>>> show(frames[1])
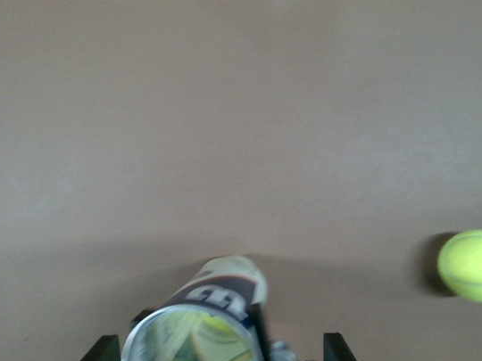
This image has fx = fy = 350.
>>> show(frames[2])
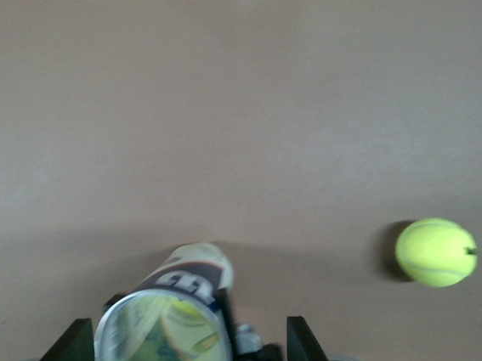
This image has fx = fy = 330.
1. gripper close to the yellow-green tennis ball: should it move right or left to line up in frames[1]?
right
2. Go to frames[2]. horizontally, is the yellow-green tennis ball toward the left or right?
right
